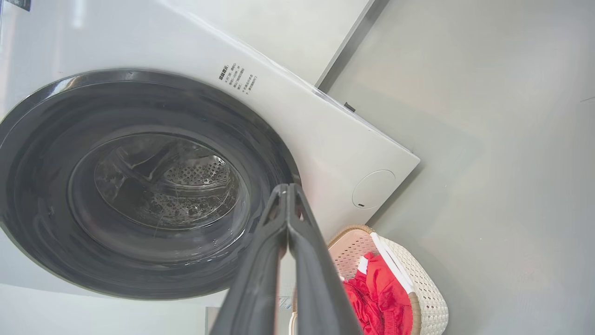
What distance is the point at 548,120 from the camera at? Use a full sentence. The distance between the lens and the point at 548,120 is 37.7 centimeters.
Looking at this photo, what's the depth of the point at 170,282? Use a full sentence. Looking through the camera, the point at 170,282 is about 52.2 centimeters away.
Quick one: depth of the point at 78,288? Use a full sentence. The point at 78,288 appears at a camera distance of 48.8 centimeters.
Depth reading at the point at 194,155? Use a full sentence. Along the camera's viewing axis, the point at 194,155 is 43.8 centimeters out.
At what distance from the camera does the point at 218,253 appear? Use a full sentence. The z-distance from the camera to the point at 218,253 is 52.2 centimeters.
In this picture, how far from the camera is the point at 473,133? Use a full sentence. The photo places the point at 473,133 at a depth of 48.4 centimeters.
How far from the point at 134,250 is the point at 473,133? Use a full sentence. The point at 473,133 and the point at 134,250 are 76.6 centimeters apart.
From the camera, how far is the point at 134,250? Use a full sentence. The estimated depth of the point at 134,250 from the camera is 48.4 centimeters.
